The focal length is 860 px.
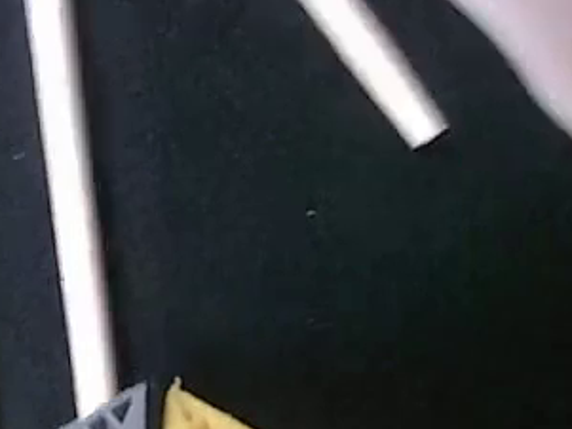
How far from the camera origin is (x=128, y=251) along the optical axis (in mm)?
143

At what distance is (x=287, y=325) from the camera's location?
14.2cm

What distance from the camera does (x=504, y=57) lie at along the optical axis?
148 mm

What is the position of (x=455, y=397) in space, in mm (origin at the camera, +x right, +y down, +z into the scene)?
(27, 30, 142)

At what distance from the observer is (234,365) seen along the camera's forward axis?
142mm

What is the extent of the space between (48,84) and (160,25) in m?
0.02

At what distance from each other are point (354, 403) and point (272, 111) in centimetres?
5.0

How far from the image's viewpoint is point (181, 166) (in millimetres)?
145

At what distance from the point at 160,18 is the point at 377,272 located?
56mm

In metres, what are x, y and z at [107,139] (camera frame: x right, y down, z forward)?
(-0.030, -0.013, 0.145)

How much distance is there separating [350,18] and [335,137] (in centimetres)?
2.0

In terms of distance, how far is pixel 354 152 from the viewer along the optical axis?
0.477 feet

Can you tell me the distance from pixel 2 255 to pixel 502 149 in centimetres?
8.5

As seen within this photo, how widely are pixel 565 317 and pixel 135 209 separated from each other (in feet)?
0.23

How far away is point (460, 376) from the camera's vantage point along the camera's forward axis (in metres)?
0.14

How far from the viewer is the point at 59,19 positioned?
0.476ft

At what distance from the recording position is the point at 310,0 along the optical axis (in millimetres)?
148

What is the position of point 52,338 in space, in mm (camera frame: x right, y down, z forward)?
(-39, 21, 142)
